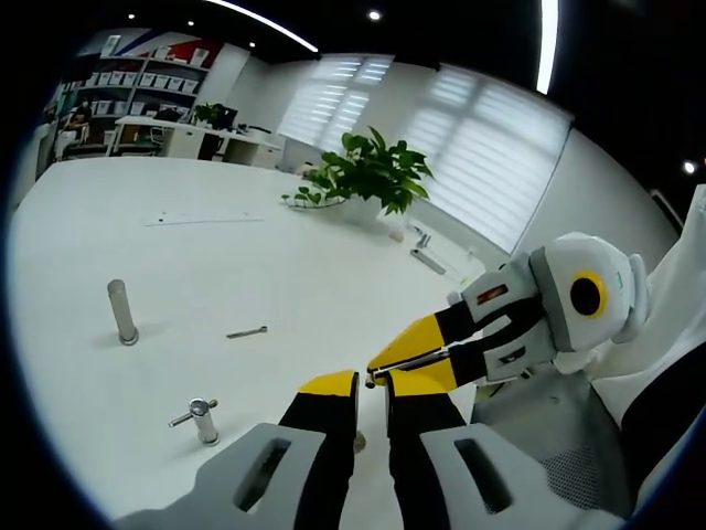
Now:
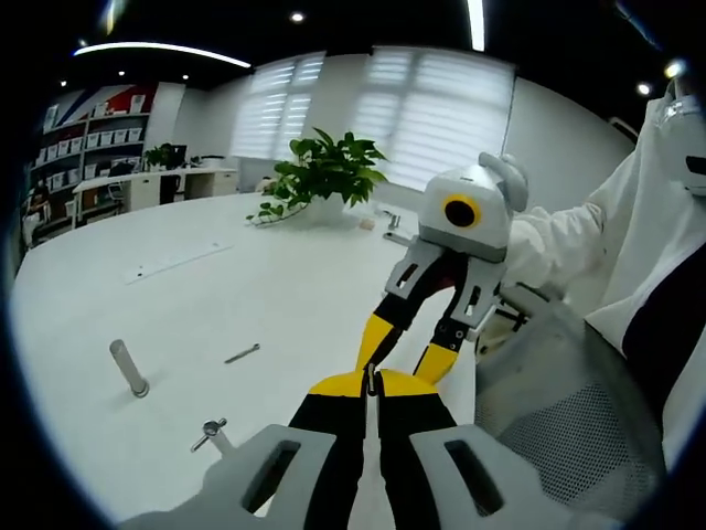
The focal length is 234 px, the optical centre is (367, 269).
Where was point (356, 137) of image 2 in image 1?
[409, 147]
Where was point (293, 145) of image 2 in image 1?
[346, 138]
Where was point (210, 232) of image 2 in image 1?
[242, 200]
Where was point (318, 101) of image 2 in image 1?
[375, 102]
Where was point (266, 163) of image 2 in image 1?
[311, 150]
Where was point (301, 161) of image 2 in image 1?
[349, 156]
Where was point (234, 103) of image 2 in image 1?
[293, 83]
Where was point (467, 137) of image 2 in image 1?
[512, 175]
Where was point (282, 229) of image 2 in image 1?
[315, 217]
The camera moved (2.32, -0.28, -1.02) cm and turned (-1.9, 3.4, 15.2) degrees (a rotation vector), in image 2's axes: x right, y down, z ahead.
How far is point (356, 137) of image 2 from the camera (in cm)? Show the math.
Same point in image 1: (409, 147)
Lens distortion: too large to triangulate
Depth by eye ≈ 234.7 cm
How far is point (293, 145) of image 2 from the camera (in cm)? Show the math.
Same point in image 1: (346, 138)
Lens distortion: too large to triangulate
Depth by eye ≈ 75.1 cm
